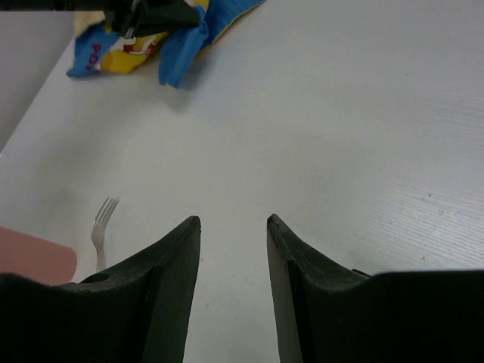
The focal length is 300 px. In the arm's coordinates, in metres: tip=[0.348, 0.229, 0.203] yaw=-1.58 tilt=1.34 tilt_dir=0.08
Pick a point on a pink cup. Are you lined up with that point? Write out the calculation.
Pink cup: at (48, 262)
Going straight down, the gripper lands at: (304, 273)
Offset right in the picture ≈ -0.316 m
Offset up in the picture ≈ 0.028 m
Picture right, in the arm's axes = (cos(yaw), sin(yaw)) = (cos(-1.58), sin(-1.58)) = (-0.009, -1.000)
Picture up, in the arm's axes = (-sin(yaw), cos(yaw)) = (1.000, -0.009)
Move = offset right × picture right + offset up × picture up = -0.316 × (-0.009, -1.000) + 0.028 × (1.000, -0.009) = (0.031, 0.316) m
Target = tip + move = (0.348, 0.229) + (0.031, 0.316) = (0.379, 0.545) m
Length of the move = √(0.031² + 0.316²) = 0.318 m
Lined up (within 0.02 m)? 0.318 ≥ 0.02, so no
